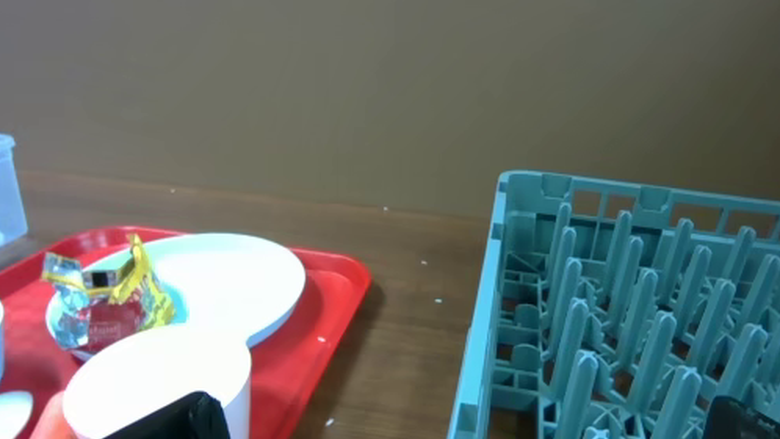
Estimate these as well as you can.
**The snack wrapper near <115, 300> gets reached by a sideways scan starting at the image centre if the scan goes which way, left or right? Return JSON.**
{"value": "left"}

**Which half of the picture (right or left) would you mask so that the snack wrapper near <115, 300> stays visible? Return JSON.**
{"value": "right"}

